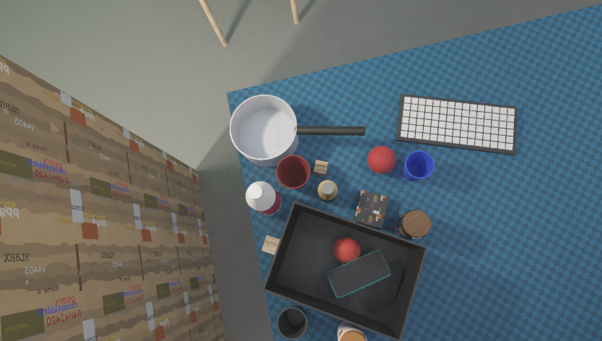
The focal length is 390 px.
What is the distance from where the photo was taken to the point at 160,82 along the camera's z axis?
6.522 feet

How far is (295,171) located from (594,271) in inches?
30.23

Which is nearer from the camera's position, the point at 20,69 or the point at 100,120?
the point at 20,69

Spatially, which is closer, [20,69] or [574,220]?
[20,69]

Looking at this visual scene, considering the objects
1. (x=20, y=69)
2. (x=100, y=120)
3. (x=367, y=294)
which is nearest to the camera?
(x=20, y=69)

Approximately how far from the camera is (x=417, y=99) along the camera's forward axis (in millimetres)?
1049

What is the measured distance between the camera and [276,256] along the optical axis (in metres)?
0.846

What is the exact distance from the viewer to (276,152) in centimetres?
106.3

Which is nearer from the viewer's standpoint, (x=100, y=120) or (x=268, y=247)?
(x=268, y=247)

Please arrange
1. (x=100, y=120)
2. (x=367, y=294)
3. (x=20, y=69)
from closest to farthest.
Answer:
1. (x=20, y=69)
2. (x=367, y=294)
3. (x=100, y=120)

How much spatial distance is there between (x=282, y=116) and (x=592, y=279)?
86.6 centimetres

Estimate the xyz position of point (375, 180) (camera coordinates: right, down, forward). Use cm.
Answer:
(19.6, 2.6, 103.2)

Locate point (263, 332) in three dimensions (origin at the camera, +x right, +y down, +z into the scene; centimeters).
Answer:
(-16.1, 70.5, 171.7)

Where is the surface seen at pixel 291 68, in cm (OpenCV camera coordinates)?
(-4.4, -50.1, 195.0)

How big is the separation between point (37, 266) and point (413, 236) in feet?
2.499

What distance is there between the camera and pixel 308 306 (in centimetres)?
82.0

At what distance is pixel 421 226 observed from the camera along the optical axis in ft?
2.938

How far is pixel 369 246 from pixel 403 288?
0.136 meters

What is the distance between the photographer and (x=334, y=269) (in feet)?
3.082

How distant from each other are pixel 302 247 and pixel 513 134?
618 mm

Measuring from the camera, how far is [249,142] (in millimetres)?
1074

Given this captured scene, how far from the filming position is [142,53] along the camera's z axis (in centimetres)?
202.7

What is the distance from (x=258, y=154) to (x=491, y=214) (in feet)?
2.039
